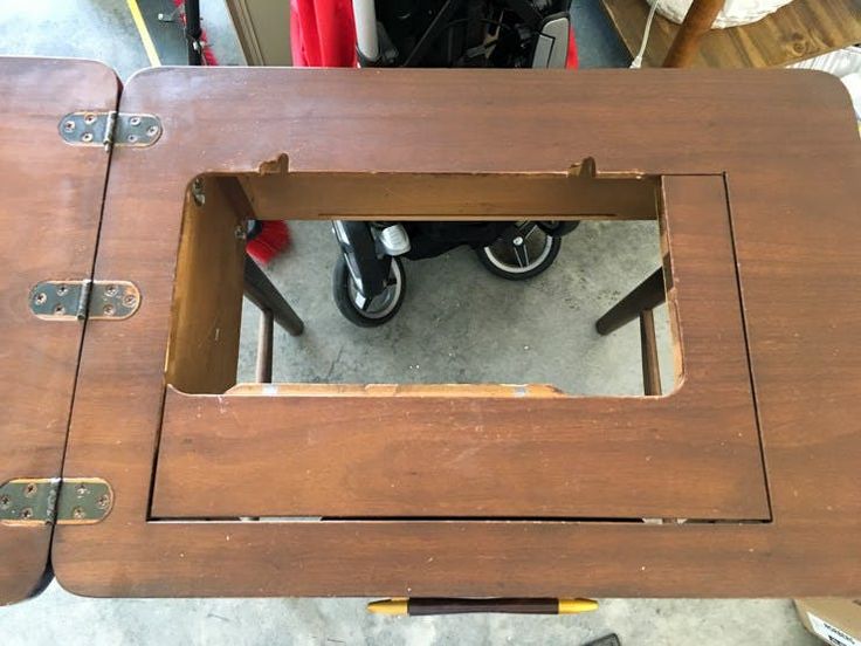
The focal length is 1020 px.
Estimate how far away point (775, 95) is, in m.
1.206
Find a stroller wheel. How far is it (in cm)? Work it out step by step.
Position in the image: (521, 252)
Endpoints: (481, 262), (560, 241)
Span in the image = √((560 - 481)² + (262 - 241)²) = 82 px
Real span ≈ 15.0 cm
Distance from the camera = focal length · real span / span in the image = 1020 · 15.0 / 82 = 186.6 cm
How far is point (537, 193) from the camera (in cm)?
131.7
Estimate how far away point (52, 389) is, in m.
1.093
